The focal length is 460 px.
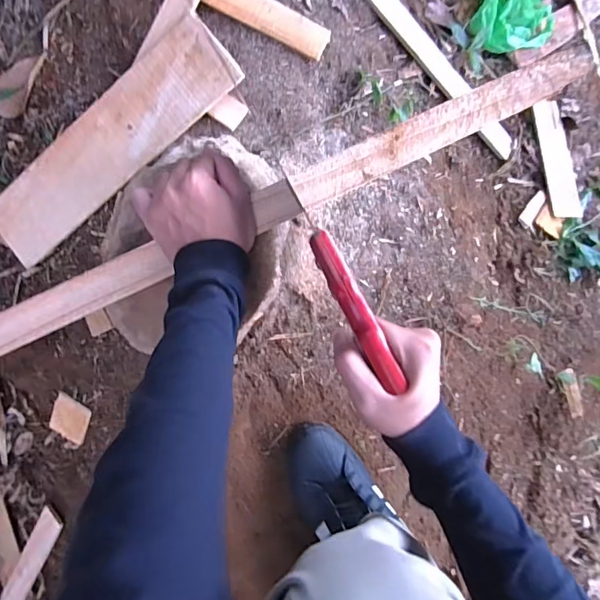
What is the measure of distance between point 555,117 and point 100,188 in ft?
2.477

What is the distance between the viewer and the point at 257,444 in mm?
619

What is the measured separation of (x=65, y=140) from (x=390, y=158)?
436 mm

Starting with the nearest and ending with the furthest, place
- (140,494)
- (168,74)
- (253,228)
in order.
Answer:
(140,494) < (253,228) < (168,74)

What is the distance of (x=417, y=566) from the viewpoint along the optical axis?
253 millimetres

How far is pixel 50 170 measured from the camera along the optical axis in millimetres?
587

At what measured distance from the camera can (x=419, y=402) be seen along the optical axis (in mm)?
356

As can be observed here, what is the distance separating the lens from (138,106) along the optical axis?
1.857ft

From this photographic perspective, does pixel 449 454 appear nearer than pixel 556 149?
Yes

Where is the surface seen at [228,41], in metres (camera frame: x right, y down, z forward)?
(-0.098, -0.344, 0.588)

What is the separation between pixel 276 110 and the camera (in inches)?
23.40

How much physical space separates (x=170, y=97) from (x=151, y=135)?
5.3cm

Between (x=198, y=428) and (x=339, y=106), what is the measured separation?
1.644 feet

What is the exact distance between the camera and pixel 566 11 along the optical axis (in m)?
0.826

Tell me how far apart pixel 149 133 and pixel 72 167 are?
0.114 metres

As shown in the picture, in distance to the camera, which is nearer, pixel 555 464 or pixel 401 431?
pixel 401 431

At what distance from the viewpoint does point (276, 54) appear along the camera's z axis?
59.8 cm

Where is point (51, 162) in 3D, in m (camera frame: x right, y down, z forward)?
(-0.336, -0.186, 0.587)

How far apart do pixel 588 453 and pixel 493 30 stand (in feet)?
2.297

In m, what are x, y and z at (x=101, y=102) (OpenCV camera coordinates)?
(-0.266, -0.263, 0.579)

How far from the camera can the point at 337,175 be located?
1.423 feet

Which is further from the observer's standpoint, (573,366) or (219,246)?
(573,366)

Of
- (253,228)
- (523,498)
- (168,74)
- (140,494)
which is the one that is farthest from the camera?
(523,498)
